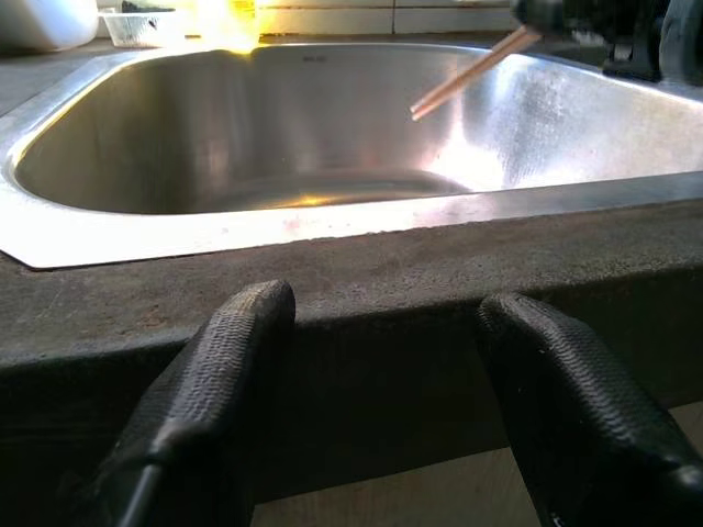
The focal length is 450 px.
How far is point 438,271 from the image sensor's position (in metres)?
0.126

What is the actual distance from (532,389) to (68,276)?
0.120m

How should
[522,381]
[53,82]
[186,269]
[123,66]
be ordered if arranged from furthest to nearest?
[123,66]
[53,82]
[186,269]
[522,381]

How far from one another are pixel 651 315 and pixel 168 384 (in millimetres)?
139

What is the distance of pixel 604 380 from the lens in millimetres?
64

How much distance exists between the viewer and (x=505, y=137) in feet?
1.769

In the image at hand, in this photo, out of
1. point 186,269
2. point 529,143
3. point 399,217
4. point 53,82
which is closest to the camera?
point 186,269

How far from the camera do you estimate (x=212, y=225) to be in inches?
5.80

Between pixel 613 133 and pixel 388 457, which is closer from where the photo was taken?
pixel 388 457

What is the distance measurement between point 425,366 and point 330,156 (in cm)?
53.8

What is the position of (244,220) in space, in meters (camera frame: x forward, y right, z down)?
(0.150, -0.037, -0.014)

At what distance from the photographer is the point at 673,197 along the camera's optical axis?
0.172m

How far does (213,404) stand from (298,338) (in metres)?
0.047

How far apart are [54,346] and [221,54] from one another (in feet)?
1.650

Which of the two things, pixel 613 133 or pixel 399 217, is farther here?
pixel 613 133

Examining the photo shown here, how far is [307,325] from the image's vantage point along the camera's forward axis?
0.108 m

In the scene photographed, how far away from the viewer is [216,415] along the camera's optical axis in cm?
5.9

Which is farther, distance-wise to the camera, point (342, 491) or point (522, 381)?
point (342, 491)

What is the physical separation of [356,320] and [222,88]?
501 millimetres

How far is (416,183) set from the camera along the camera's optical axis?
2.069ft

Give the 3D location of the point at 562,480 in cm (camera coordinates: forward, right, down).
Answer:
(6.7, 3.1, 3.3)

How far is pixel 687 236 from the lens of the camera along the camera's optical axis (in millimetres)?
147

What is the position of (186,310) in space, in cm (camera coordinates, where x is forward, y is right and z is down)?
(11.0, -4.2, 1.2)
